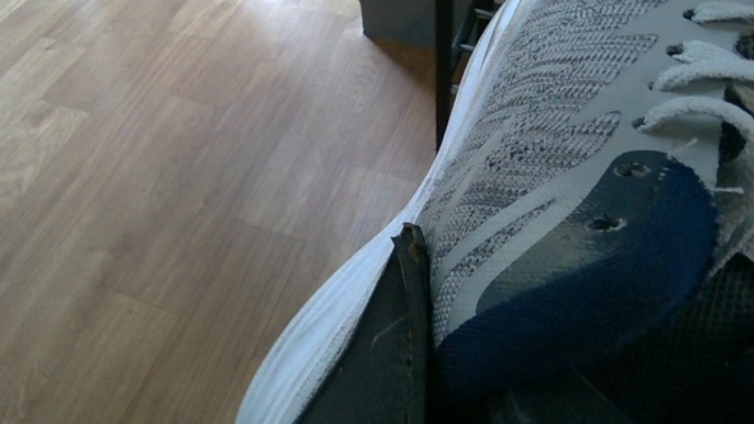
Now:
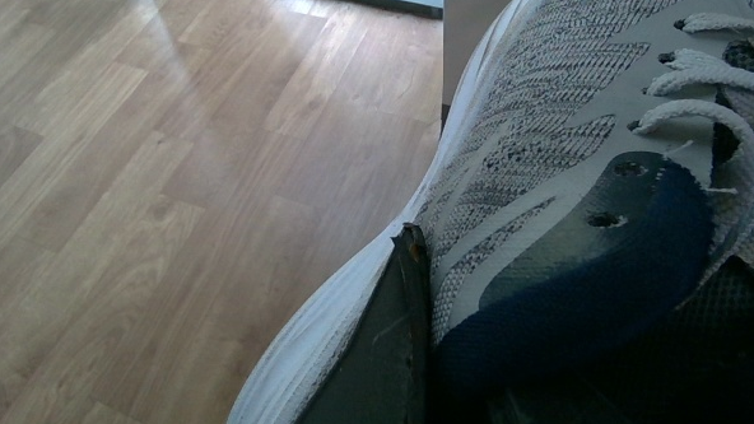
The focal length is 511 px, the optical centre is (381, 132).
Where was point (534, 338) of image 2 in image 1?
on the gripper
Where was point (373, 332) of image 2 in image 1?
on the gripper
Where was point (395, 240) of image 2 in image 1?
on the gripper
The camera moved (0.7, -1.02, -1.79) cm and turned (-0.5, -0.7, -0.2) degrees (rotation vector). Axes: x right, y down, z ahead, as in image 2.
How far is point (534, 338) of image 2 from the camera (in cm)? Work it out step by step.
In image 1: it moves with the camera, so can't triangulate
Depth by eye: about 6.3 cm
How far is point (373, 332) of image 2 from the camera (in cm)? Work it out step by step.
In image 1: it moves with the camera, so can't triangulate
Depth by eye: about 7.0 cm
